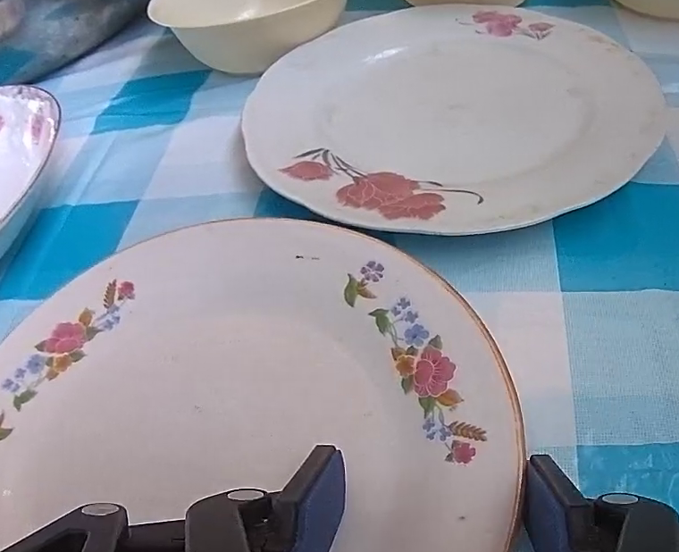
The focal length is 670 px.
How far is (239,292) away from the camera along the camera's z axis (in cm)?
19.3

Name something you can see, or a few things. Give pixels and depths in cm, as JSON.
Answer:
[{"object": "plate", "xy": [224, 416], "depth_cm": 17.1}, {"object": "steel pan", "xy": [19, 14], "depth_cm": 33.3}]

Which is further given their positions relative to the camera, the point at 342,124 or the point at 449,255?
the point at 342,124

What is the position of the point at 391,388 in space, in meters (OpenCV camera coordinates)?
(0.013, 0.028, 0.162)

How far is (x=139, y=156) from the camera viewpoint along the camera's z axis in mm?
301

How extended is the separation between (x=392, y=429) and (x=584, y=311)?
80 millimetres

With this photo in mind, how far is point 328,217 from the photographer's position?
0.241 metres

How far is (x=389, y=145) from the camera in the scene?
25.9cm

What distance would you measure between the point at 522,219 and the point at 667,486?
0.313ft

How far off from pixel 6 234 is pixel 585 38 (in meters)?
0.266

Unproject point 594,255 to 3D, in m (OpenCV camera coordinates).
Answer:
(0.085, -0.008, 0.212)

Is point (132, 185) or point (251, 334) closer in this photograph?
point (251, 334)

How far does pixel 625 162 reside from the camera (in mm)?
219

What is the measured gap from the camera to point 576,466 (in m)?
0.163

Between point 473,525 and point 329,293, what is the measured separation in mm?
77

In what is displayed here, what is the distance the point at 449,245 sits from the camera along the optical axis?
22.5 cm

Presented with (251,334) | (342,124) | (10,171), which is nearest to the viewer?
(251,334)

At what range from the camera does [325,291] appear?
0.184 meters
